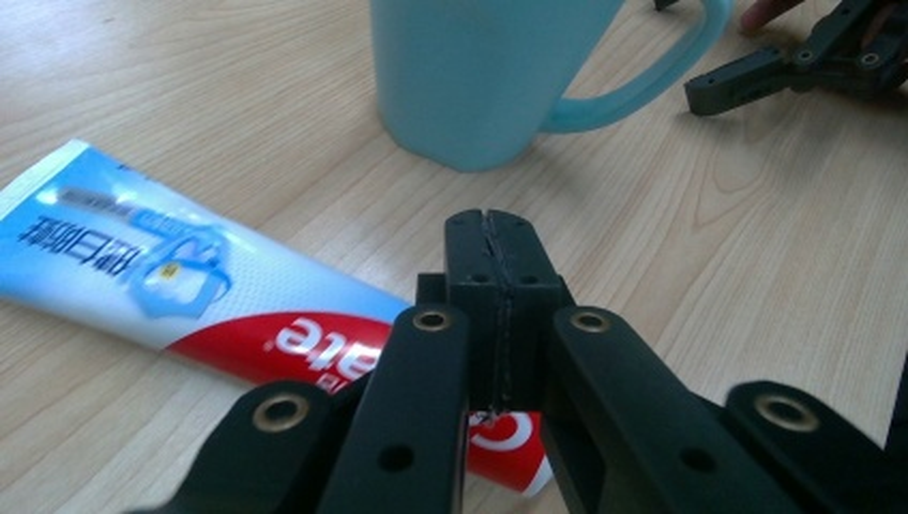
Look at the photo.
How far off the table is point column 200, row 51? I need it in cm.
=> 0.0
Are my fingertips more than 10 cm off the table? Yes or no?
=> no
